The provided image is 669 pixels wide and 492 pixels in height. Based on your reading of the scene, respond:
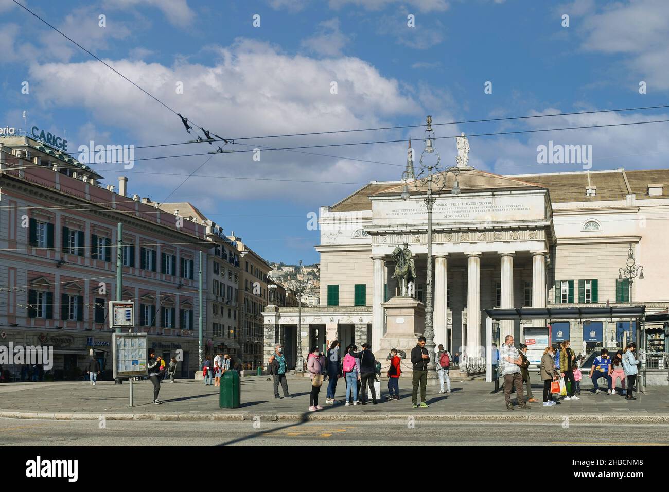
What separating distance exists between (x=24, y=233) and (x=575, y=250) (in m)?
49.3

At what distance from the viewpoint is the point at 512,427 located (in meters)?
17.0

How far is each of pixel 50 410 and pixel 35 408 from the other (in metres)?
1.64

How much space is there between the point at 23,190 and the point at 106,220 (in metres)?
11.3

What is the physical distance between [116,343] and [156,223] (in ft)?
160

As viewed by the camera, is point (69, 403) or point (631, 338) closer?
point (69, 403)

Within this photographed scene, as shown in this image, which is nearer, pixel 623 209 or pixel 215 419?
pixel 215 419

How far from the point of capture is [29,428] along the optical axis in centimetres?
1762

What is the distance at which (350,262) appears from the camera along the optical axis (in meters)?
79.8

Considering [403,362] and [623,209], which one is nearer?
[403,362]

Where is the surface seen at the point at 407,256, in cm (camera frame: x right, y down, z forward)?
(404, 55, 4278)

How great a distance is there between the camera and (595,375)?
28875 millimetres

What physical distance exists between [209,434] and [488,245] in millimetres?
51088

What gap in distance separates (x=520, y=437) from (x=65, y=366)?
155 feet

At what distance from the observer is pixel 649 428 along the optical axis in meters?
16.8

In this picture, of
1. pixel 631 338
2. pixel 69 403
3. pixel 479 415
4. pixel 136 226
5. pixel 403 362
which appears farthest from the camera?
pixel 136 226

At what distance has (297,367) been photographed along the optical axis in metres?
57.1

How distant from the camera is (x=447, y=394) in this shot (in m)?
27.8

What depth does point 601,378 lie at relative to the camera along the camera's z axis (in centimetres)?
3450

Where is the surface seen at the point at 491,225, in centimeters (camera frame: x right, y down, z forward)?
(1298, -168, 6431)

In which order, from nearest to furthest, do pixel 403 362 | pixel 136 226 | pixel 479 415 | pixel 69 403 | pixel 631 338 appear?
1. pixel 479 415
2. pixel 69 403
3. pixel 631 338
4. pixel 403 362
5. pixel 136 226

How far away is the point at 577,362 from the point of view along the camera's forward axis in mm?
29484

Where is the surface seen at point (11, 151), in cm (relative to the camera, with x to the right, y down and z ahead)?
(-2204, -645, 5300)
